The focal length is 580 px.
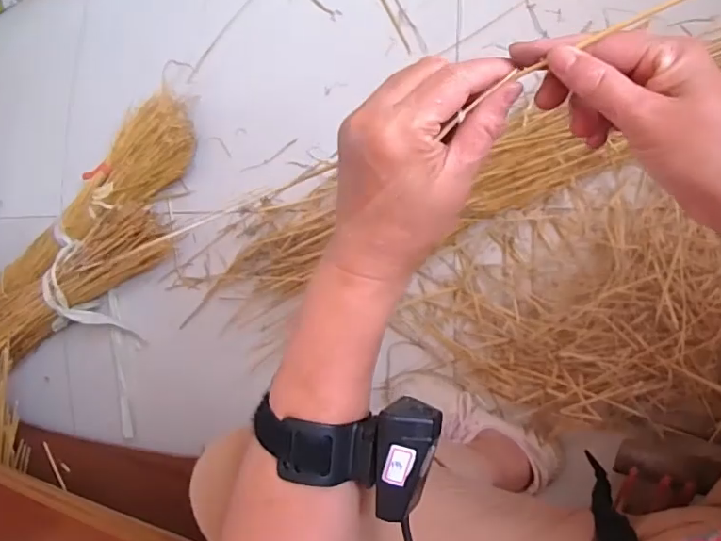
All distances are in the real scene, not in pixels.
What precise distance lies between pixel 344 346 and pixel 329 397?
0.096 feet

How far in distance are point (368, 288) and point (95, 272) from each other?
75.0 centimetres

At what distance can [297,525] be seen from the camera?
29.9 cm

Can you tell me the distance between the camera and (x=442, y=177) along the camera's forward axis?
278 millimetres

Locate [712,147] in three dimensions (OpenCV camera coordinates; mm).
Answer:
(149, -53, 212)

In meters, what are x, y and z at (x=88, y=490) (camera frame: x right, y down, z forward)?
(-0.537, 0.411, 0.962)

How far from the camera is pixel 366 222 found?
0.280 m

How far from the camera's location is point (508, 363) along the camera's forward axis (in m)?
0.687

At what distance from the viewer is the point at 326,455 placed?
30.0 cm

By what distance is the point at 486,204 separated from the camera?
2.292 feet

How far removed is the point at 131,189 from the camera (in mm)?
888

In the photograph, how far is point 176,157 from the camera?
2.836 ft

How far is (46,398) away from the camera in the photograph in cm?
108.0

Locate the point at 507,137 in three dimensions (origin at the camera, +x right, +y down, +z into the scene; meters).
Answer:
(0.171, -0.158, 0.660)
